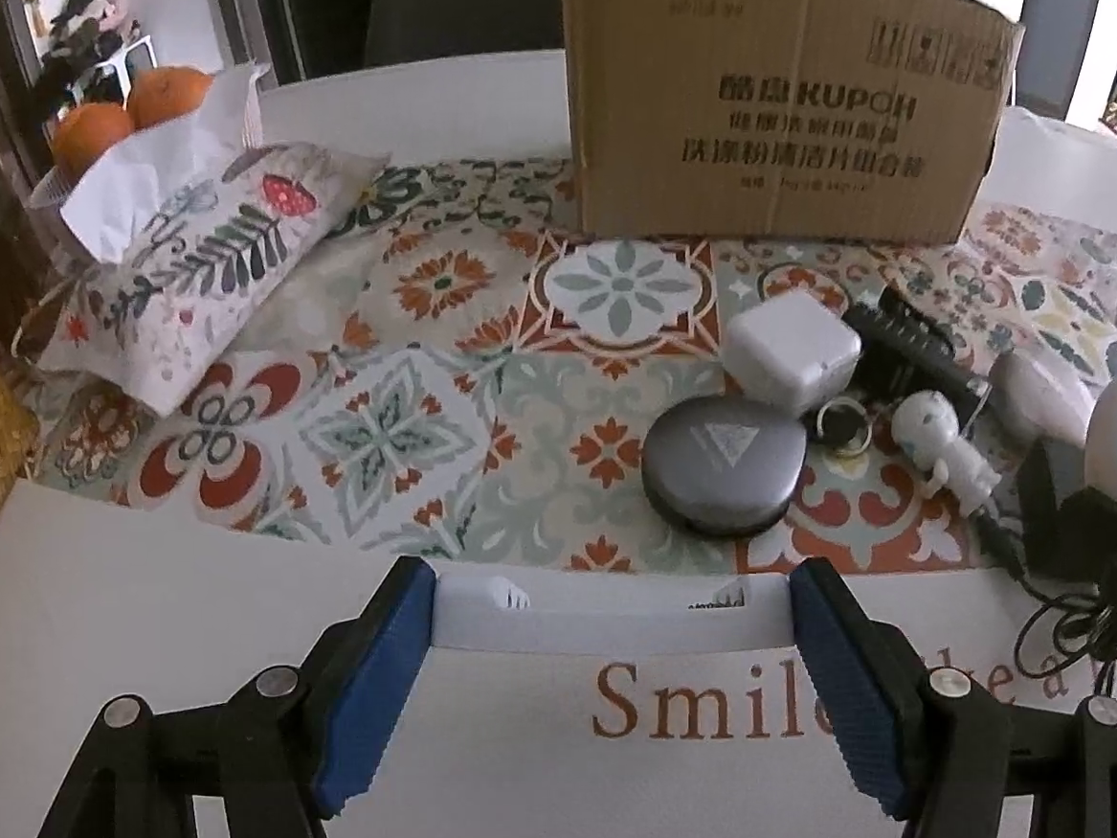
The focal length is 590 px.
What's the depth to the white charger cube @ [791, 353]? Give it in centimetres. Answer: Looks like 21.7 centimetres.
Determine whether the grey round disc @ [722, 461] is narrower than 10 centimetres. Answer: Yes
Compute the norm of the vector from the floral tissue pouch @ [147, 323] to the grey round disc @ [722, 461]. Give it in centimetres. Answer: Approximately 25.7 centimetres.
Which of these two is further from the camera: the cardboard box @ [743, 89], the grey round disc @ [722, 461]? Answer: It's the cardboard box.
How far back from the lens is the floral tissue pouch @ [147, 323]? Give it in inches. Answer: I'd say 8.2 inches.
